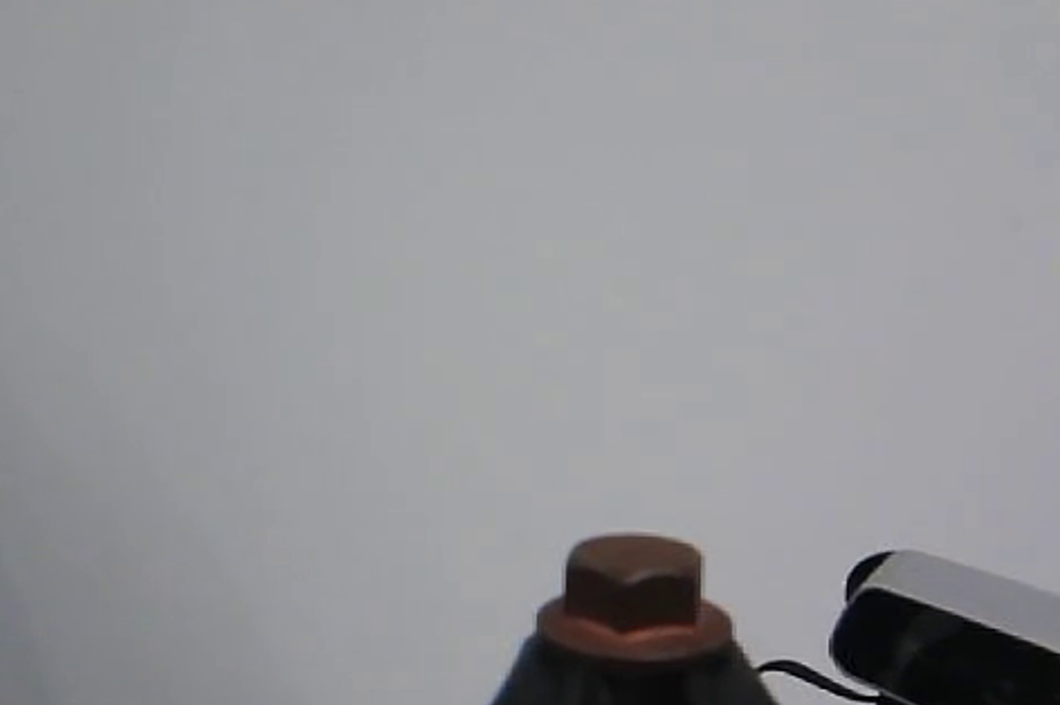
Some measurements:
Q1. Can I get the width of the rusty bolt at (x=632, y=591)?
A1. 14 mm.

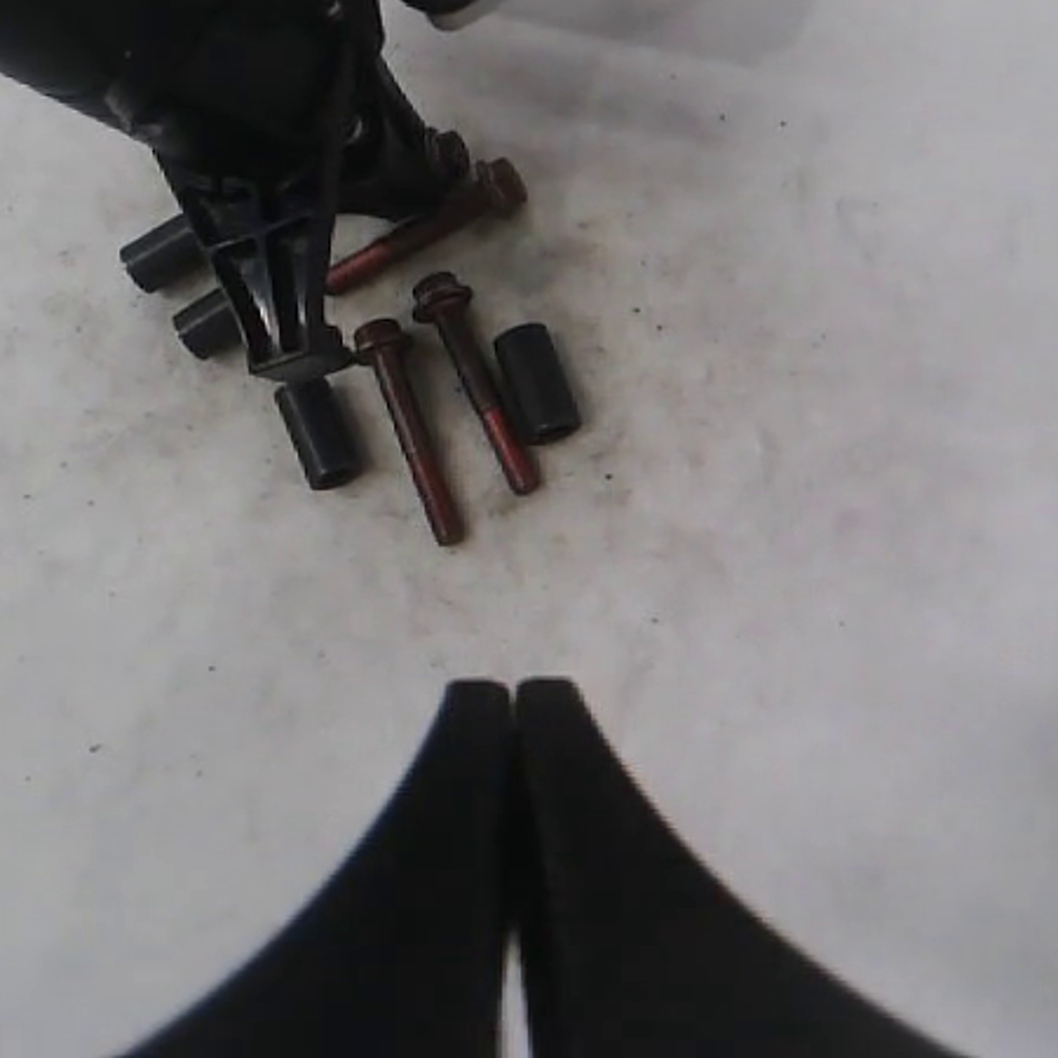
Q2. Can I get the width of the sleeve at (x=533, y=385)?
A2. 18 mm.

